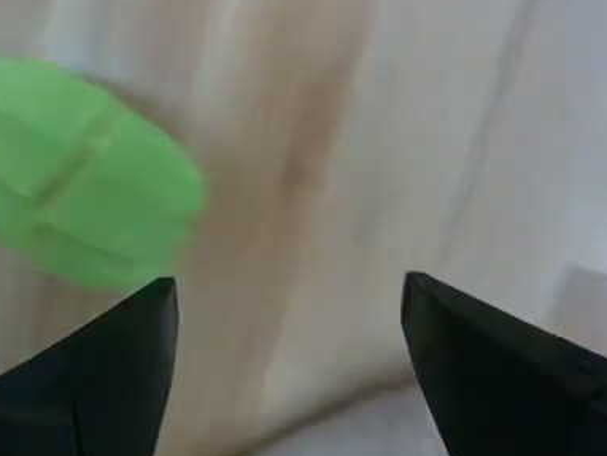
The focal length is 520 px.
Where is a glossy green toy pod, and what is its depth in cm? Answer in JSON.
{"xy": [78, 181], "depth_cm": 11.8}
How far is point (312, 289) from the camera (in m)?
0.167
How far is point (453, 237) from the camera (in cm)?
16.6
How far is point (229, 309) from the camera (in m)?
0.167
